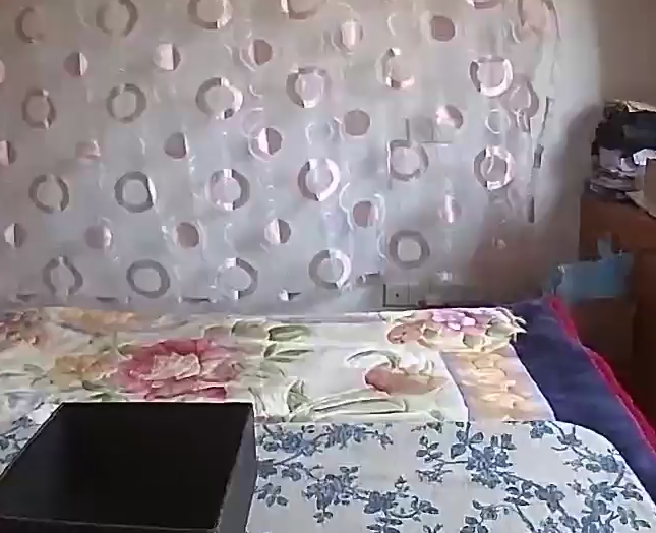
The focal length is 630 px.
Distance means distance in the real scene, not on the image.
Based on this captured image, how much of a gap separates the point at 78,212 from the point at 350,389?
4.642ft

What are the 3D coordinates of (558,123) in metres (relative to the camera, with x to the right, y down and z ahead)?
(0.847, -0.549, 2.158)

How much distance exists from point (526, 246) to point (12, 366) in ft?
5.767

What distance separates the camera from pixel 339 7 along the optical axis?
2.042 metres

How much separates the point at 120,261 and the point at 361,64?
111.0cm

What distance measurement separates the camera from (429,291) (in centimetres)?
227.2

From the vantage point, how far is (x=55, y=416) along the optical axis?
0.356 meters

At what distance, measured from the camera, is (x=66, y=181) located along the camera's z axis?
212.2 cm

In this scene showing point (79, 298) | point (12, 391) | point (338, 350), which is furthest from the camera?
point (79, 298)

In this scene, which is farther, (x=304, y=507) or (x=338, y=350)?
(x=338, y=350)

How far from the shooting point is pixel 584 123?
2165 mm

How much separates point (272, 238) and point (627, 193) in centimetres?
126.5

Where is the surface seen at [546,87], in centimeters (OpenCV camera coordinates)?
(79.6, -66.9, 211.9)

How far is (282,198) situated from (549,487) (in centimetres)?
188.2

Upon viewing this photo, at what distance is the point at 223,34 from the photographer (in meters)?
2.044

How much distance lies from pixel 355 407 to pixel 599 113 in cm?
167.3

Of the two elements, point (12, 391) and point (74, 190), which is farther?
point (74, 190)

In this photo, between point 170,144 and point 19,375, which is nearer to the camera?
point 19,375

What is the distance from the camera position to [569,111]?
2.150 meters

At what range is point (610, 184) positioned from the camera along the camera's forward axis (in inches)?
82.25

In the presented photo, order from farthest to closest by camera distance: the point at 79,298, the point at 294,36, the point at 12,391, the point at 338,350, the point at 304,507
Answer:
the point at 79,298
the point at 294,36
the point at 338,350
the point at 12,391
the point at 304,507

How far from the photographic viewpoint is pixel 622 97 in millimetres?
2143

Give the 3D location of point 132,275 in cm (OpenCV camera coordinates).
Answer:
(-70.7, 2.0, 221.8)
